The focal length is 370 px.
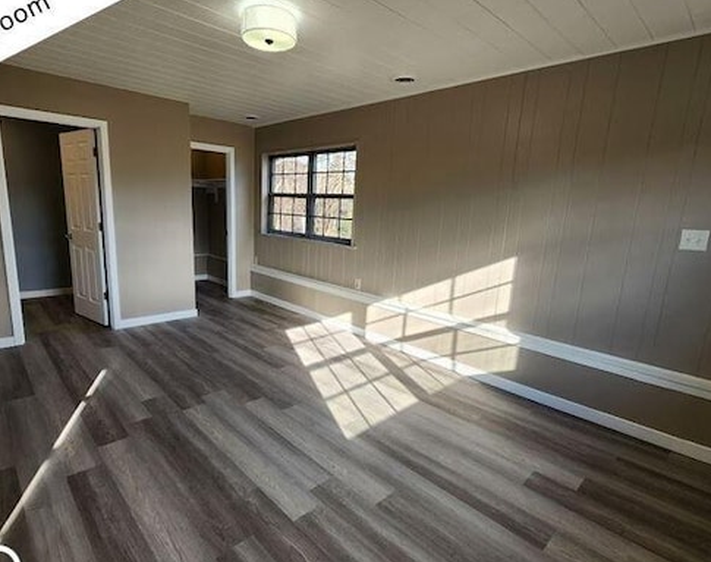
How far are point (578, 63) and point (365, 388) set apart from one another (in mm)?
2665

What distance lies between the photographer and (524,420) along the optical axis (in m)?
2.57

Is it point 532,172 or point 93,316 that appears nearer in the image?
point 532,172

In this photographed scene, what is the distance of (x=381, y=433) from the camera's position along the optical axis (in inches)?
91.9

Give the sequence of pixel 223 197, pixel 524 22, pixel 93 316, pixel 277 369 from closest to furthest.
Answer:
pixel 524 22 < pixel 277 369 < pixel 93 316 < pixel 223 197

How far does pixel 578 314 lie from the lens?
2.59 metres

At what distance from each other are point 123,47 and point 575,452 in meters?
3.85

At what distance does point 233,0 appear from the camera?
5.69 feet

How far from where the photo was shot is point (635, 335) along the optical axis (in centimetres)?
240

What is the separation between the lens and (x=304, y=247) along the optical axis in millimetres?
4507

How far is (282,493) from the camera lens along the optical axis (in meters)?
1.81

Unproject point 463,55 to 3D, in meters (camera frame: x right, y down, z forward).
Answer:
(0.71, -1.50, 2.37)

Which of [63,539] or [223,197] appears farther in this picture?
[223,197]

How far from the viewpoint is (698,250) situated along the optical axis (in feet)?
7.07

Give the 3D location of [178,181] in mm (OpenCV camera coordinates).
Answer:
(-1947, -1099, 3856)

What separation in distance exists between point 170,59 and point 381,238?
7.57 ft

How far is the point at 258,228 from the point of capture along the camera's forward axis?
5.05m

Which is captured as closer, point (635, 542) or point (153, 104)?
point (635, 542)

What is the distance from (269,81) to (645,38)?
2565mm

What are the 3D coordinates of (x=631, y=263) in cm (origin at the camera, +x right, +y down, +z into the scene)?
(170, -12, 236)

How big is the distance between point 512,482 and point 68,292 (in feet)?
18.6

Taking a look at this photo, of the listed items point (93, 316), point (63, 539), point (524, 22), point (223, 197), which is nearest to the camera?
point (63, 539)

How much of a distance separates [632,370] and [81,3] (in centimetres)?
311
